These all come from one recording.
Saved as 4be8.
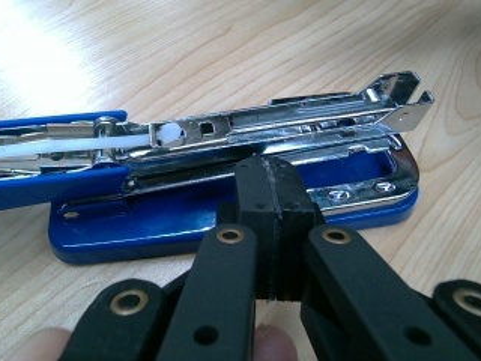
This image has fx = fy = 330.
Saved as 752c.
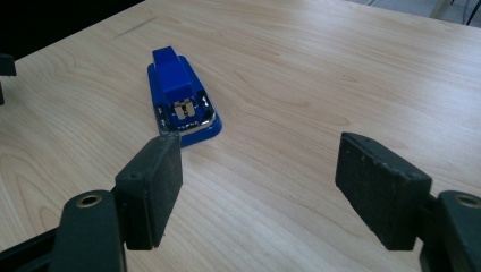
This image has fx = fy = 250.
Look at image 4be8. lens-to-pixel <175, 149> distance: 3.9 inches
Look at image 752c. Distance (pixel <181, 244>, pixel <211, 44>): 10.2 inches
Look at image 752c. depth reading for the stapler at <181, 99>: 7.7 inches
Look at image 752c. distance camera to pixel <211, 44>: 13.2 inches
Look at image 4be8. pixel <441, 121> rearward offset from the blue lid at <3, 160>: 2.7 inches
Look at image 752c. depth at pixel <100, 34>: 14.9 inches
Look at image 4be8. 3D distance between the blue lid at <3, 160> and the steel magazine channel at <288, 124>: 3.4 inches
